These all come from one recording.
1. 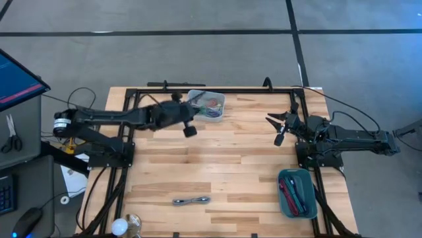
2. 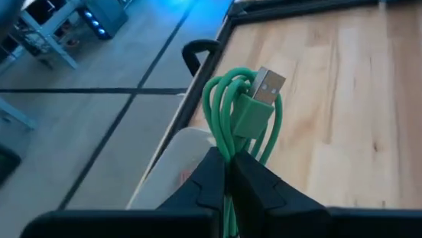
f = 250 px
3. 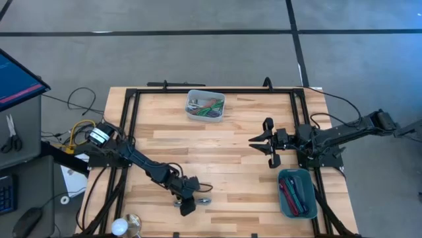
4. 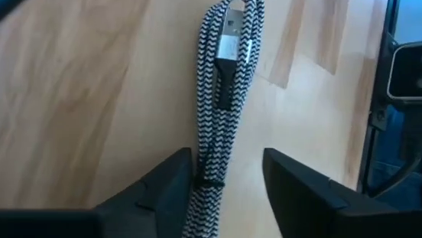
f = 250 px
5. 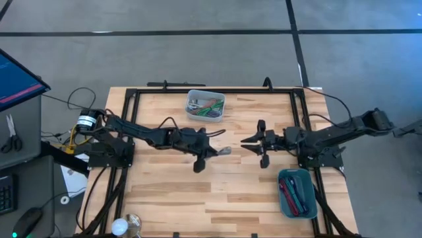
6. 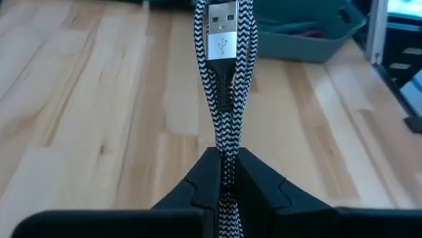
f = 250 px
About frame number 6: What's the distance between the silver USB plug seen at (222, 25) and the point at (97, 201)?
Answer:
0.21 m
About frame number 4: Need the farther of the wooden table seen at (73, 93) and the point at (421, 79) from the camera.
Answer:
the point at (421, 79)
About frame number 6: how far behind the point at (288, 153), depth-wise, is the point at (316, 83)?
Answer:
0.10 m
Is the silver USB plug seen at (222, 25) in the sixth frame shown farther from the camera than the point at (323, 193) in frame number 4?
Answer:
yes
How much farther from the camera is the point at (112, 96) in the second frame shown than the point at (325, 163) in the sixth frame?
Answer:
2.19 m
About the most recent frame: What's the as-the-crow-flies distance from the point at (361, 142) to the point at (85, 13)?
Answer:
0.48 m
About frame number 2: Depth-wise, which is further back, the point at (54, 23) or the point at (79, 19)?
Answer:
the point at (79, 19)
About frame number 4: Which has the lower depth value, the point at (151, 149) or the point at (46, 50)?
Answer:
the point at (46, 50)
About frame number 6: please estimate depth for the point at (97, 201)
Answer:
0.23 m
